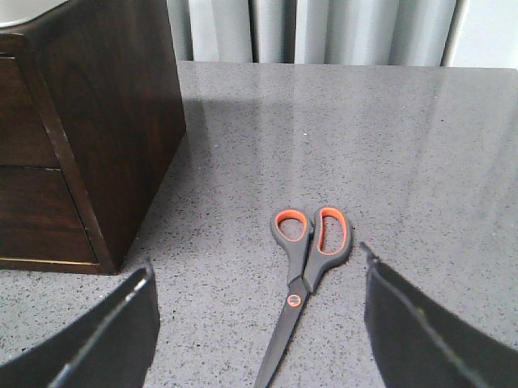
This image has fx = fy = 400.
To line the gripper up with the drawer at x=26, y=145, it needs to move 154 mm to the left.
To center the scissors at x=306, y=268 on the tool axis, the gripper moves 40 mm to the right and 115 mm down.
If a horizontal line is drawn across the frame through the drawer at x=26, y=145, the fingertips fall below it.
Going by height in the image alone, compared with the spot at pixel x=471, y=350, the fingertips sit higher.
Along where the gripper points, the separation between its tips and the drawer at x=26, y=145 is 161 mm.
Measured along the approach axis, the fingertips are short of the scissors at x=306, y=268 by 194 mm.
